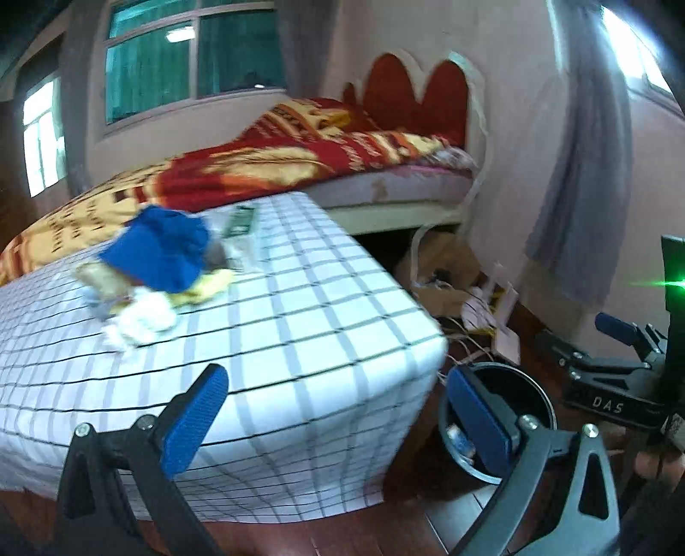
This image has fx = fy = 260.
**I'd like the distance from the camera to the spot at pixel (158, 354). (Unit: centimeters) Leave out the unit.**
20.2

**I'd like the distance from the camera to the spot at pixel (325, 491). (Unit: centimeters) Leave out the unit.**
36.1

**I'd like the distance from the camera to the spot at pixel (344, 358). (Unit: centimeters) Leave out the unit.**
20.1

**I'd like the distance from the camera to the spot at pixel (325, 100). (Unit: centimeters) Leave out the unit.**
136.3

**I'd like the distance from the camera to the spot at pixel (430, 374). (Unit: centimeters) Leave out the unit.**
22.3

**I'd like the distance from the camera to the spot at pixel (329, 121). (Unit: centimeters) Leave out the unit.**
122.9

